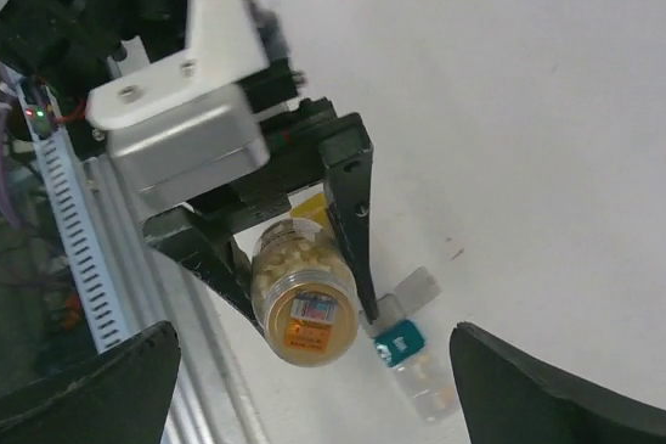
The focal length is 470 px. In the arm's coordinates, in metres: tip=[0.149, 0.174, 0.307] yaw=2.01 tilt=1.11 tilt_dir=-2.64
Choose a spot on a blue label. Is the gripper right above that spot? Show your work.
Blue label: at (404, 341)
Where the gripper would land: (333, 344)
Error right in the image ≈ 0.038 m
Error up in the image ≈ 0.019 m
Image right, in the arm's axes = (cos(yaw), sin(yaw)) = (cos(2.01), sin(2.01)) = (-0.425, 0.905)
Image up, in the arm's axes = (-sin(yaw), cos(yaw)) = (-0.905, -0.425)
Move = error right · image right + error up · image up = 0.038 · (-0.425, 0.905) + 0.019 · (-0.905, -0.425) = (-0.033, 0.026) m
Target = tip + move = (0.149, 0.174) + (-0.033, 0.026) = (0.116, 0.200) m
Length of the move = √((-0.033)² + 0.026²) = 0.042 m
Lined up (within 0.02 m)? 0.042 ≥ 0.02, so no
